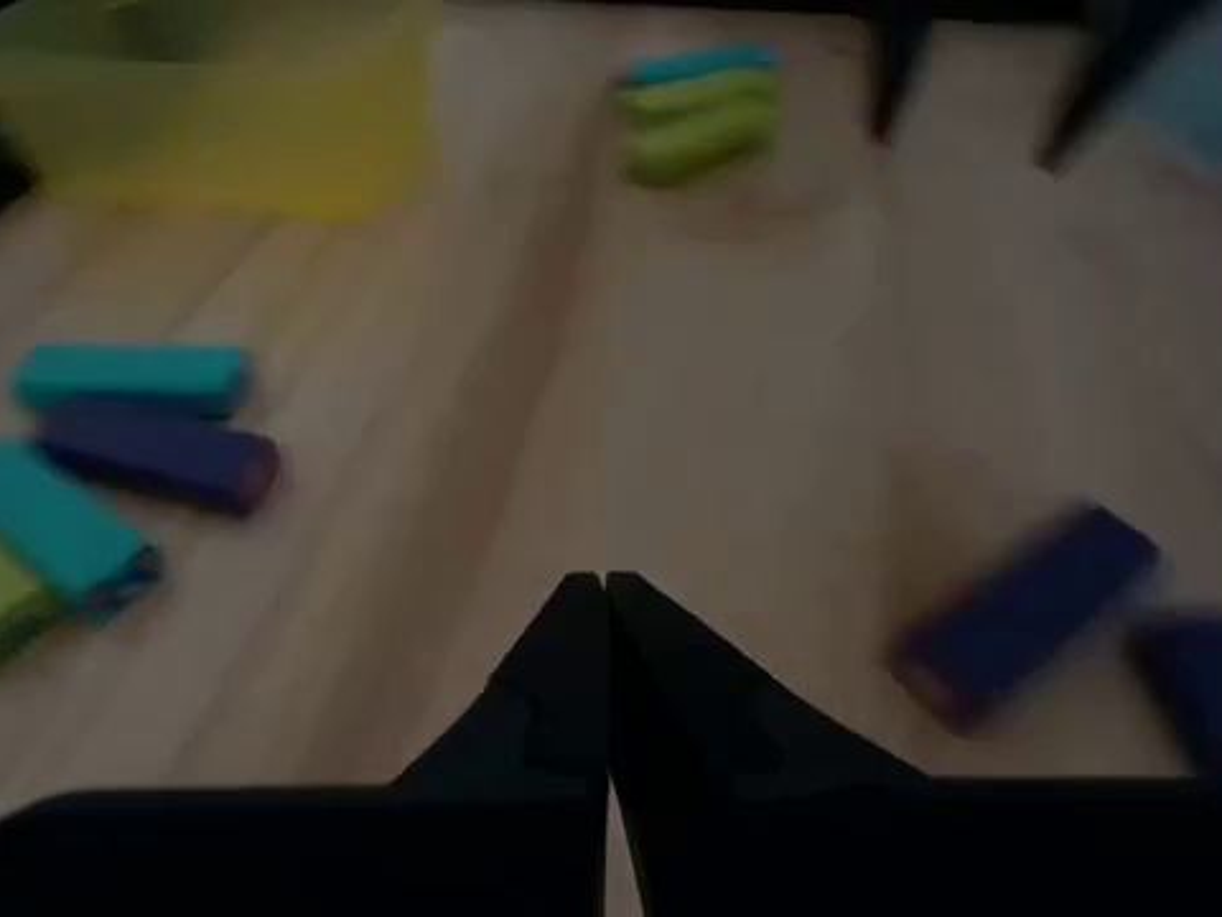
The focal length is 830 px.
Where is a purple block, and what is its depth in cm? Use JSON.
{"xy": [159, 454], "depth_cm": 24.7}
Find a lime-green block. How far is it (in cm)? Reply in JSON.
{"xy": [691, 143], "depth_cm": 37.0}
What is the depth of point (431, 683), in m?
0.207
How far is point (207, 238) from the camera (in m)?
0.355
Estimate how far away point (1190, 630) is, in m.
0.195
